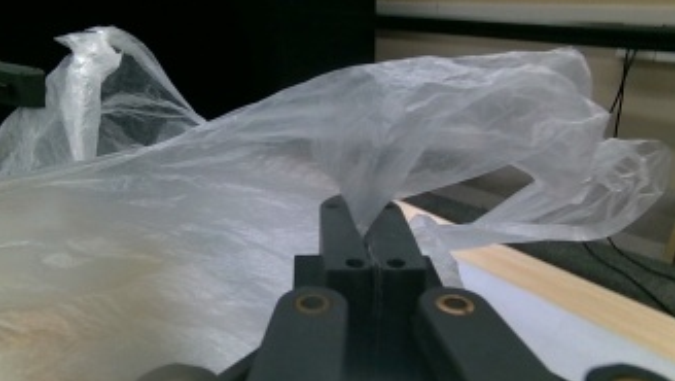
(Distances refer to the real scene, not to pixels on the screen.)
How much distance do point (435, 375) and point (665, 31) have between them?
102.0 centimetres

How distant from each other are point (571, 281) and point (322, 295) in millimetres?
419

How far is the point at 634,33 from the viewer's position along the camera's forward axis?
0.872 meters

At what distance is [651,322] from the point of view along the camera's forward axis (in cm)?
37.8

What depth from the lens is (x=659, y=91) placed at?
1227mm

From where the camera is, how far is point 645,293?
133.3 cm

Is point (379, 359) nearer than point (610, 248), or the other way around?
point (379, 359)

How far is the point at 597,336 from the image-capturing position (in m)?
0.353

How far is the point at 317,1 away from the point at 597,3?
2.070ft

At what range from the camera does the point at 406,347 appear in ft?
0.267

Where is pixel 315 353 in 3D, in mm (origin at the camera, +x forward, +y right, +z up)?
(59, -3, -22)

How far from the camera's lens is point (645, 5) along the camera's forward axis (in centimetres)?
93.6

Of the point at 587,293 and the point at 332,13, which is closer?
the point at 587,293

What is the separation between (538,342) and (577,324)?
4.1 centimetres

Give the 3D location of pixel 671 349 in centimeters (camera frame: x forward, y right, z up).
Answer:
(35.2, 25.7, -12.3)

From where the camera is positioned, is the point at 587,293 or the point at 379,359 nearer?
the point at 379,359

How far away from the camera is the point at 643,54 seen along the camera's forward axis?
120.6 centimetres

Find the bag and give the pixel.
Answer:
(455, 132)
